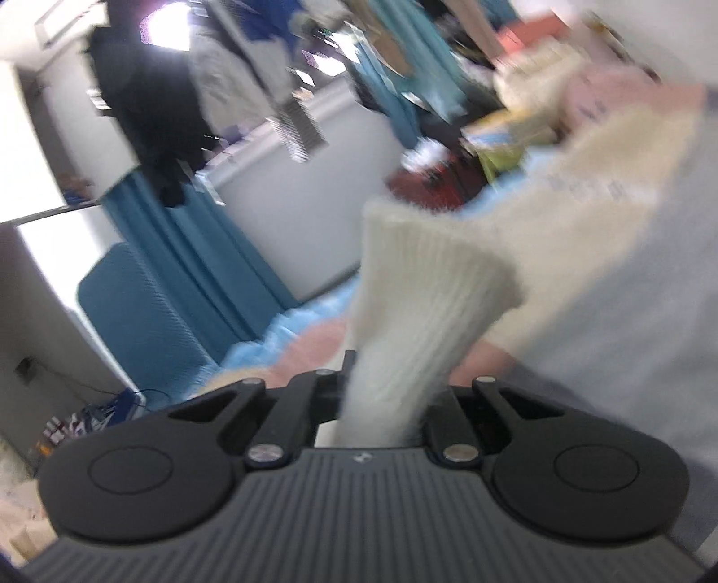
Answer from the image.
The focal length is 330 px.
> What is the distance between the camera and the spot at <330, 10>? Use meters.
0.658 m
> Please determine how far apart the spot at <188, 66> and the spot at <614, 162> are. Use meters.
1.215 m
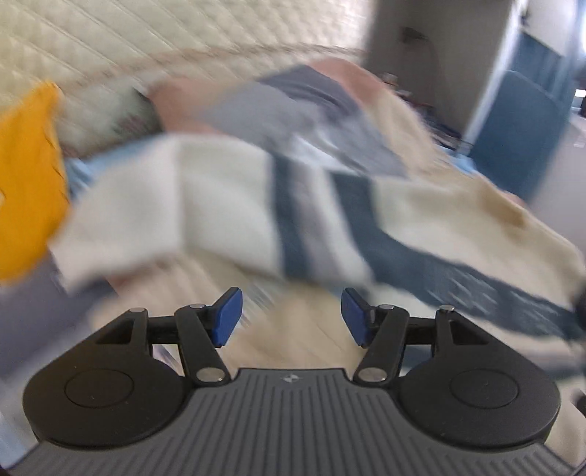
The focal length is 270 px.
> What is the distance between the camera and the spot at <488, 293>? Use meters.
0.321 m
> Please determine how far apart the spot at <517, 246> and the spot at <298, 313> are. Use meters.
0.436 m
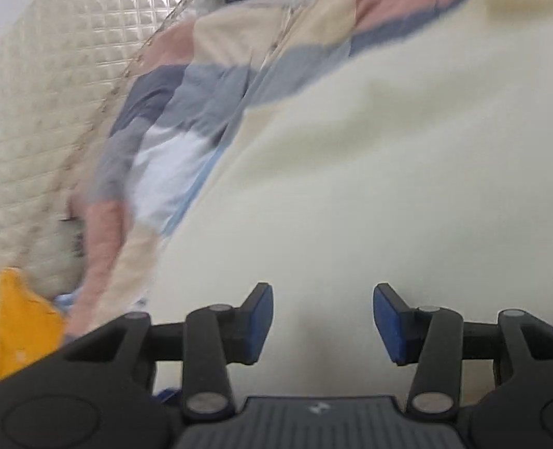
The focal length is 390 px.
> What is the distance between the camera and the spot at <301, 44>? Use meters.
0.526 m
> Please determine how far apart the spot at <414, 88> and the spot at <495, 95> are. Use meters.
0.066 m
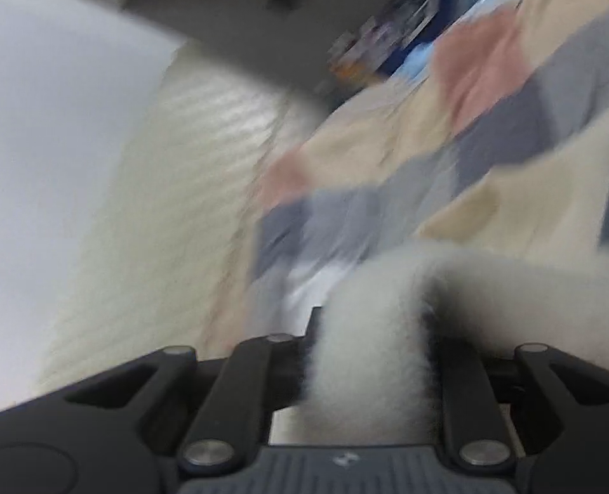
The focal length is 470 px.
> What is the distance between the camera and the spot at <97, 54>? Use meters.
1.316 m
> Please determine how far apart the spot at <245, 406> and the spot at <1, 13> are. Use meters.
1.722 m
